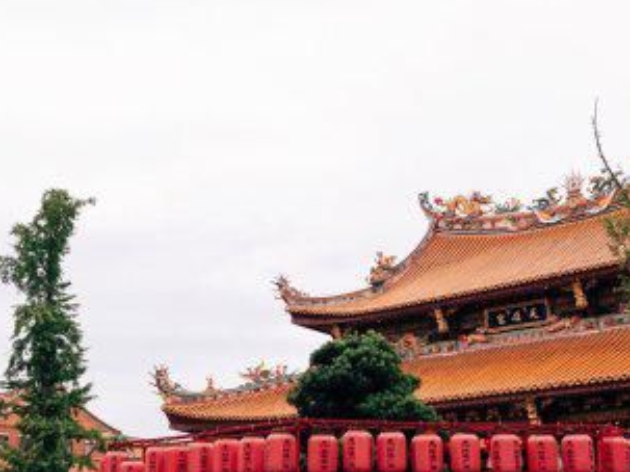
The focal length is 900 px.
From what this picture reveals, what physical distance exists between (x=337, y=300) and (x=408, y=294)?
2.68m

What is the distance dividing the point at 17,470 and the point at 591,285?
16915mm

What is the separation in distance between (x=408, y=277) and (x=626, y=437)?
2158 centimetres

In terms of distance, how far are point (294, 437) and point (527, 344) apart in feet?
58.3

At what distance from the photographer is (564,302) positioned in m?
25.3

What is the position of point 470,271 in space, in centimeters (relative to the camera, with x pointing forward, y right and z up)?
(2879, 498, -115)

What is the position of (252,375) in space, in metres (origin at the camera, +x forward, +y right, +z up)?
(29.27, -2.03, -4.56)

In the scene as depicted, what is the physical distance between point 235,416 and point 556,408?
9.78m

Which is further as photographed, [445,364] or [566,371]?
[445,364]

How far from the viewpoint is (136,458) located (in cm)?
1039

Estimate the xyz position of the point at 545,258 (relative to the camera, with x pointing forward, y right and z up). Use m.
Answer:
(26.66, 6.82, -0.70)

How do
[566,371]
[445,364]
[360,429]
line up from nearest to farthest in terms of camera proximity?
[360,429], [566,371], [445,364]

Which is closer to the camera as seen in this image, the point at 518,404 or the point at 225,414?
the point at 518,404

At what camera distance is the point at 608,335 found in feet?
76.8

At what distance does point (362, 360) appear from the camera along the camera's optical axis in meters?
12.0

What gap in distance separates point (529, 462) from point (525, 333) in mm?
16752

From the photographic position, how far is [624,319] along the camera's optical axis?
23515 millimetres

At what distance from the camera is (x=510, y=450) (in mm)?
8944

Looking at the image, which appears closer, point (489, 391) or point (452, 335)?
point (489, 391)

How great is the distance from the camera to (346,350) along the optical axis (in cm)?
1208

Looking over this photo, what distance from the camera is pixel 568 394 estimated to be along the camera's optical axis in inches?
842

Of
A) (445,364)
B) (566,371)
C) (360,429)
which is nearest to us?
(360,429)

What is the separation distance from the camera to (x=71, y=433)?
26049mm
